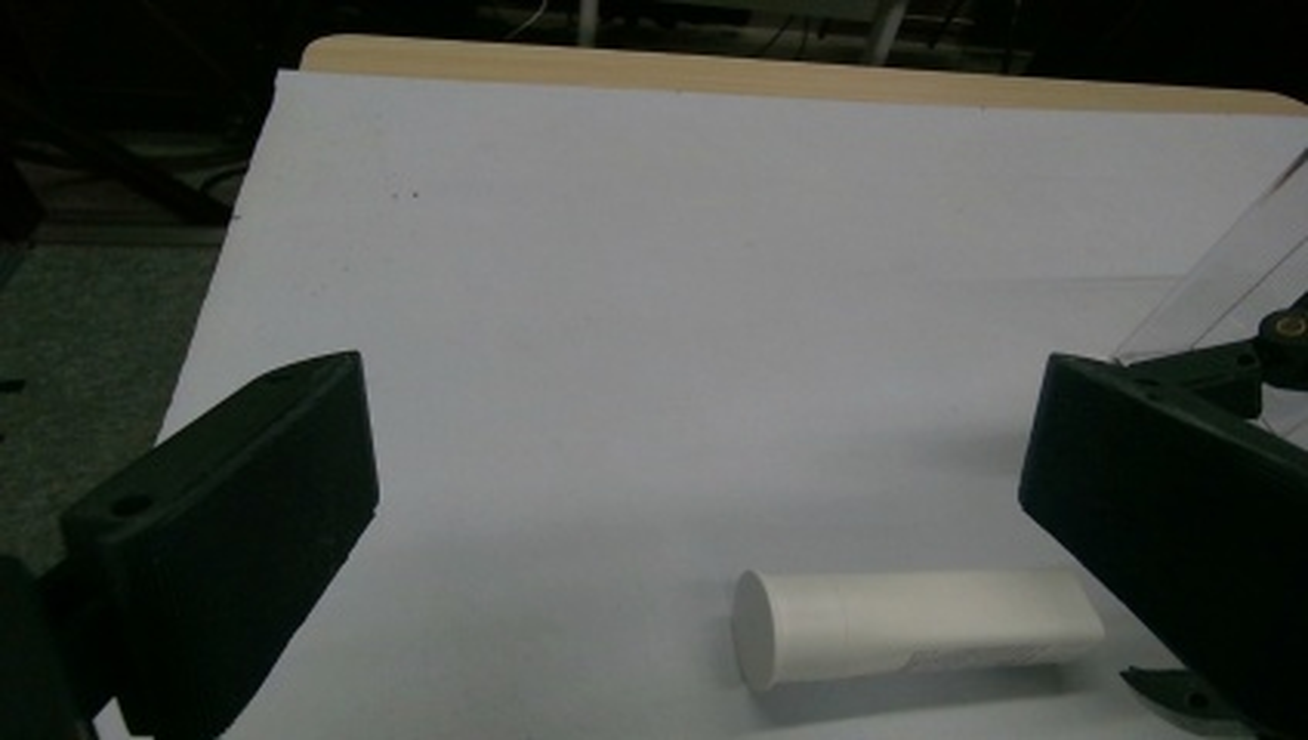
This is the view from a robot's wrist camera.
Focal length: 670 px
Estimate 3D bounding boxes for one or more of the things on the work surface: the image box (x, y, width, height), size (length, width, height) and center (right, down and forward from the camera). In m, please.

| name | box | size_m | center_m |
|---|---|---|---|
| white cylinder | [731, 567, 373, 124] | [0.090, 0.022, 0.027] | [0.065, 0.065, 0.167] |

